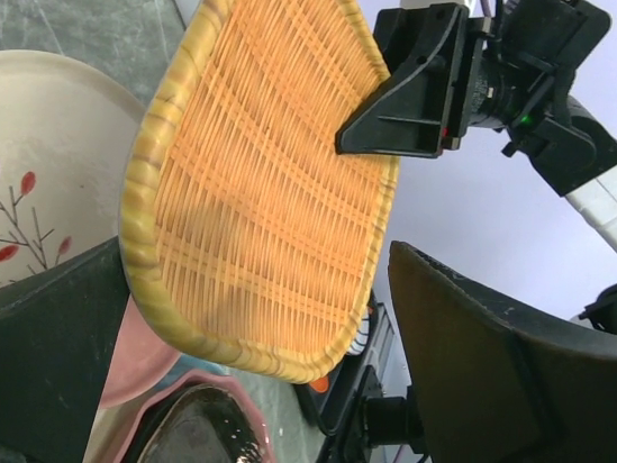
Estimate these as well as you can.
Checking alignment with the black speckled plate at column 198, row 426: does the arm go left or right? Reply in plain English.
I'm going with left.

